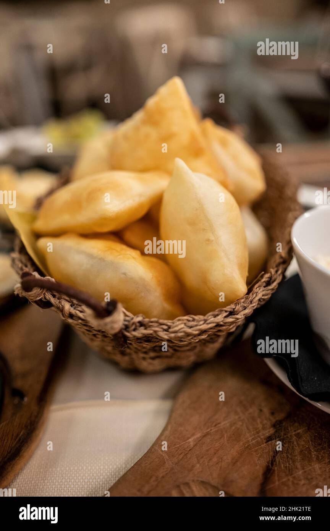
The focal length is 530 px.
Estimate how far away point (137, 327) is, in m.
0.387
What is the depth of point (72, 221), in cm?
44.6
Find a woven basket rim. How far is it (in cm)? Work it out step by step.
Pixel: (183, 321)
Endpoints: (20, 293), (279, 283)
Apparent size = √((279 − 20)² + (293 − 283)²) = 259 px
True size ≈ 19.4 cm
Distance from the camera = focal length × true size ÷ apparent size = 530 × 19.4 ÷ 259 = 39.7 cm
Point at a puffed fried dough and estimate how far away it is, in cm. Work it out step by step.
Pixel: (204, 240)
Endpoints: (181, 160), (219, 307)
Apparent size = √((219 − 181)² + (307 − 160)²) = 152 px
True size ≈ 12.1 cm
Distance from the camera = focal length × true size ÷ apparent size = 530 × 12.1 ÷ 152 = 42.2 cm
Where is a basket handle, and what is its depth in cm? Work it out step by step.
Pixel: (85, 299)
Endpoints: (21, 273), (125, 339)
Apparent size = √((125 − 21)² + (339 − 273)²) = 123 px
True size ≈ 8.5 cm
Distance from the camera = focal length × true size ÷ apparent size = 530 × 8.5 ÷ 123 = 36.6 cm
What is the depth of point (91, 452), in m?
0.411
